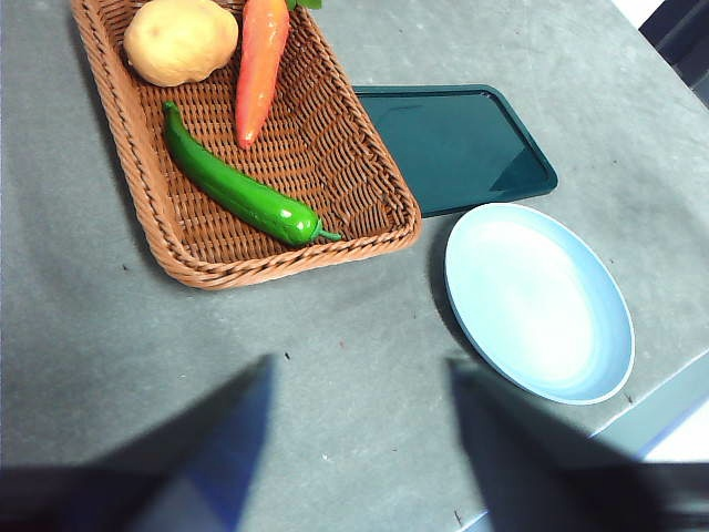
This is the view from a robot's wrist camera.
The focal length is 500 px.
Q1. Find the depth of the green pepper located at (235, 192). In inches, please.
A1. Around 14.2 in.

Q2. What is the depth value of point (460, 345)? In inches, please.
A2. Around 16.3 in.

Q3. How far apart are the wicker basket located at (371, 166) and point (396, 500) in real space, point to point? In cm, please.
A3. Around 24.2 cm.

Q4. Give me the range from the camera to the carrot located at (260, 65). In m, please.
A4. Around 0.414 m.

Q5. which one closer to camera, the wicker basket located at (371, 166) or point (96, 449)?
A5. Point (96, 449).

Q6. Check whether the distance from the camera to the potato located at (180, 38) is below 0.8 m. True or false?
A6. True.

